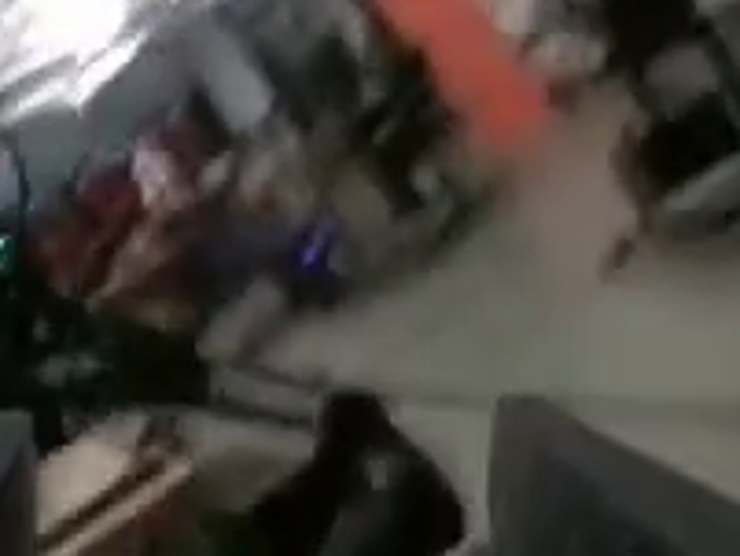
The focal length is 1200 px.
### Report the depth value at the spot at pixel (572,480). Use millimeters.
94 millimeters

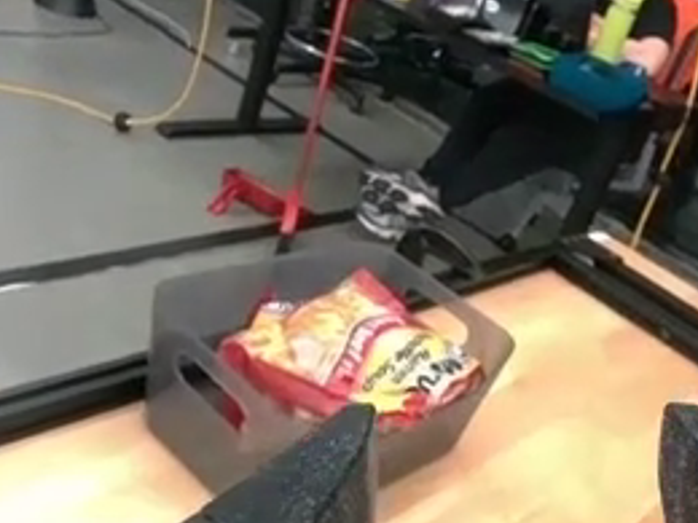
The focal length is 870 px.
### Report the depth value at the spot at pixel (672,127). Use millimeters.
2526 millimeters

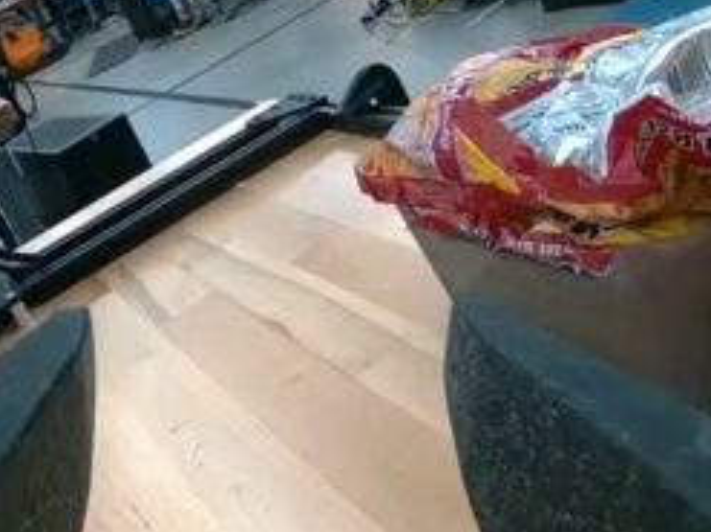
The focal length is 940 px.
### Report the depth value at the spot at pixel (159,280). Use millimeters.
701 millimeters

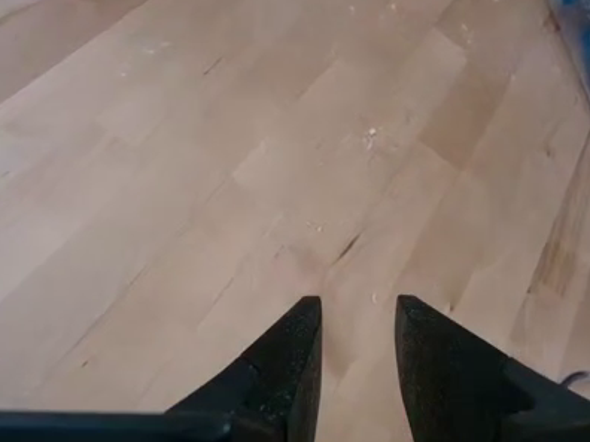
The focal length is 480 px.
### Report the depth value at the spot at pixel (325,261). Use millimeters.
336 millimeters

